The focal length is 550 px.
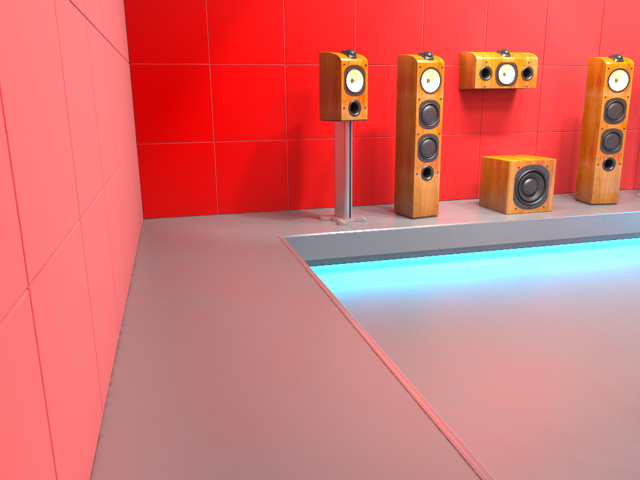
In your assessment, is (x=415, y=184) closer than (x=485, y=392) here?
No

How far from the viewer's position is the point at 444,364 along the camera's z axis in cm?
217

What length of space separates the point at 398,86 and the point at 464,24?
0.86 m

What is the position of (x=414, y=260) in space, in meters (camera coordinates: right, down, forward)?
(0.61, 0.13, 3.59)

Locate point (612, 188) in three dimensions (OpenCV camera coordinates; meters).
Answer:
(2.12, -0.37, 4.01)

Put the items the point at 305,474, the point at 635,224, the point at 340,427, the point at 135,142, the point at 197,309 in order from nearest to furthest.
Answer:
the point at 305,474 < the point at 340,427 < the point at 197,309 < the point at 135,142 < the point at 635,224

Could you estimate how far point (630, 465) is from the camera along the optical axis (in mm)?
1562

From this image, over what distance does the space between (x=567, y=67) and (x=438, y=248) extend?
1.99 m

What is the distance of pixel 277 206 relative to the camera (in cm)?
395

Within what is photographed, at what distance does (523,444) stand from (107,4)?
7.47 feet

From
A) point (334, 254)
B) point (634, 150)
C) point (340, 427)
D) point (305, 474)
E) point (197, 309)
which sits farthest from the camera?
point (634, 150)

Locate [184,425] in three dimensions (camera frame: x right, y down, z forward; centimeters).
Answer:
(-33, 45, 134)

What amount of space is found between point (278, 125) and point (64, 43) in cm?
262

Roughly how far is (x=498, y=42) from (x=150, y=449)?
3.84 meters

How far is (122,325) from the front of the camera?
1.94m

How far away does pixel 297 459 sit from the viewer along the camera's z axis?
1.21 meters

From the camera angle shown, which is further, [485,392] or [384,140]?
[384,140]

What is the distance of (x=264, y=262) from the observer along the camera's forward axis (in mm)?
2683

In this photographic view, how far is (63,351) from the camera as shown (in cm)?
99

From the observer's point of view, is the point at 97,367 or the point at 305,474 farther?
the point at 97,367

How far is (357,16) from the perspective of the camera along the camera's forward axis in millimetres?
3782

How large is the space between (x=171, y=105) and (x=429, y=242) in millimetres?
1878

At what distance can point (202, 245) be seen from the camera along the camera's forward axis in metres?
3.01
